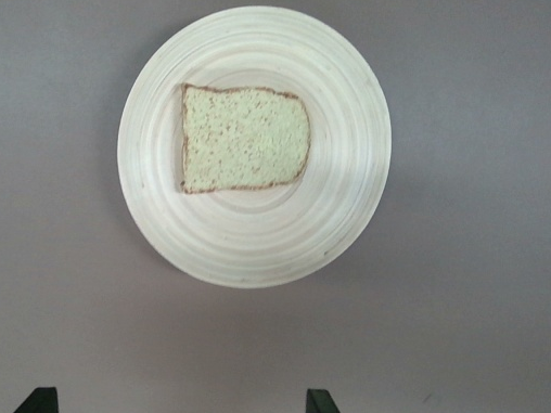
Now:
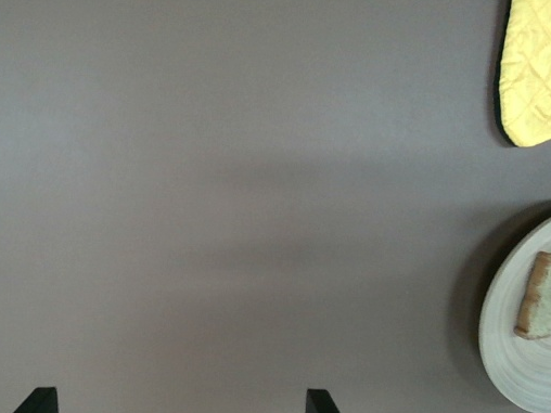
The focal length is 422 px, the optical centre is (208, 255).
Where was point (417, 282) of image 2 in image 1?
[474, 250]
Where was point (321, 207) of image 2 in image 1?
[396, 164]
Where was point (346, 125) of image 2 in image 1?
[434, 84]
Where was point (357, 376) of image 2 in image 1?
[401, 336]
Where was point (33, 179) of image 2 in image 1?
[124, 99]
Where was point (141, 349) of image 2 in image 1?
[202, 282]
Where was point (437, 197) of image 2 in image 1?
[509, 169]
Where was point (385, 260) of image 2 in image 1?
[447, 225]
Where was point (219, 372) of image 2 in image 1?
[272, 314]
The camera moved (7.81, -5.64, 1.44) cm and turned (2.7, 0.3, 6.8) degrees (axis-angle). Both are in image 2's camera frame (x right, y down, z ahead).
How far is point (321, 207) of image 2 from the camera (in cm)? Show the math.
In image 1: (396, 164)
Lens distortion: small
Corrected for the turn = (396, 164) rotated by (-2.7, -0.3, -6.8) degrees = (381, 164)
Parallax in x = 381 - 321 = 60 px
Pixels from centre = 381 - 208 = 173 px
Depth = (focal length × move right - pixels from centre × move ahead) / parallax = (422 × 7.81 - 173 × 1.44) / 60 = (3295.82 - 249.12) / 60 = 3046.7 / 60 = 50.8 cm
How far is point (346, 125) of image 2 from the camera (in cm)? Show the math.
In image 1: (434, 84)
Lens distortion: small
Corrected for the turn = (434, 84) rotated by (-2.7, -0.3, -6.8) degrees = (407, 82)
Parallax in x = 407 - 346 = 61 px
Pixels from centre = 407 - 208 = 199 px
Depth = (focal length × move right - pixels from centre × move ahead) / parallax = (422 × 7.81 - 199 × 1.44) / 61 = (3295.82 - 286.56) / 61 = 3009.26 / 61 = 49.3 cm
